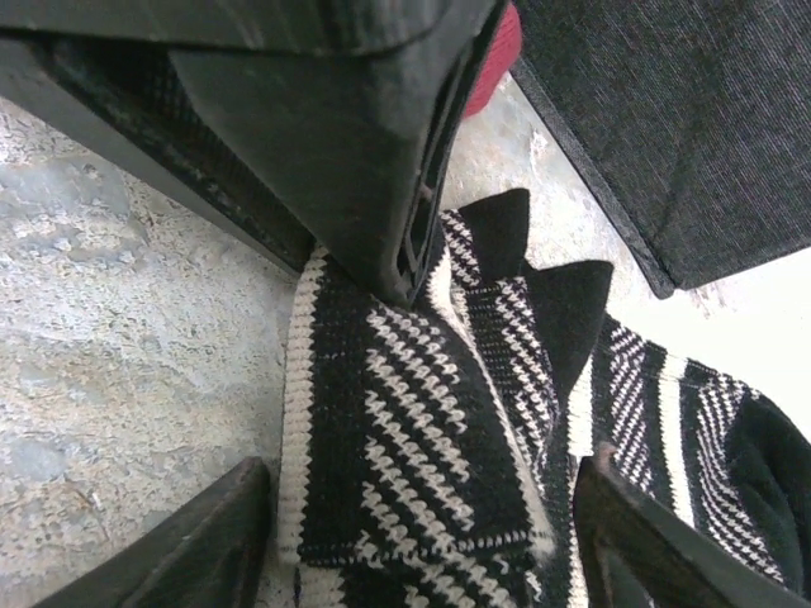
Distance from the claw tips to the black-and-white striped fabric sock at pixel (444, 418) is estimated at 0.016 m.
